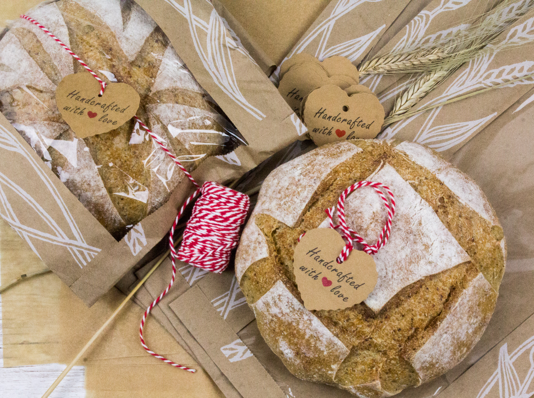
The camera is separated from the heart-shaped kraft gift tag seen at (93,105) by 38.0 cm.
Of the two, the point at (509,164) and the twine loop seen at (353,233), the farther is the point at (509,164).
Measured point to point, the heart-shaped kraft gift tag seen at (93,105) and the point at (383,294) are 26.4 cm apart.
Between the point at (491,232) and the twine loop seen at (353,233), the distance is 11.6 cm.
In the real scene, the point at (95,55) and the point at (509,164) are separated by 37.3 cm, point to point.
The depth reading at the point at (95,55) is 38.5 cm.
